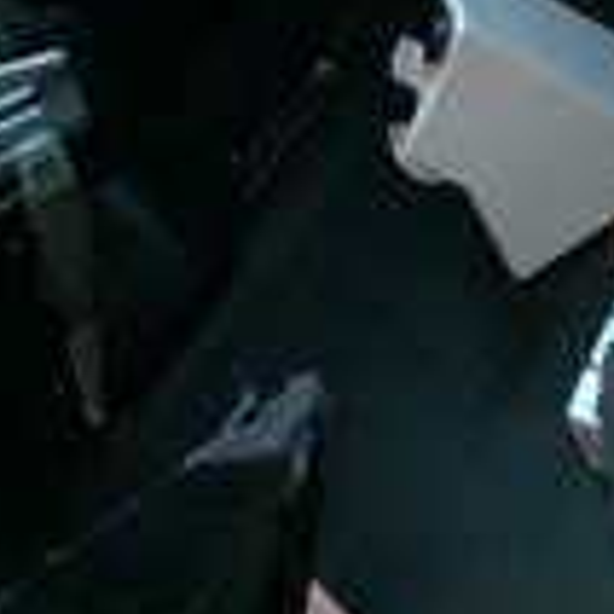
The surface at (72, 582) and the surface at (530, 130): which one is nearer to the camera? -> the surface at (72, 582)
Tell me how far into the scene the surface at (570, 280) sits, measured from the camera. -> roughly 52.9 cm
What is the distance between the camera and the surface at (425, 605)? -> roughly 47.7 cm
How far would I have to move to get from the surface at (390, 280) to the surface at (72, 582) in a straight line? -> roughly 55.3 cm
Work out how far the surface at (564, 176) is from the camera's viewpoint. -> roughly 50.9 cm
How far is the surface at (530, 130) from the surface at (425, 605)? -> roughly 20.2 cm
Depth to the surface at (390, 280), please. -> roughly 63.7 cm
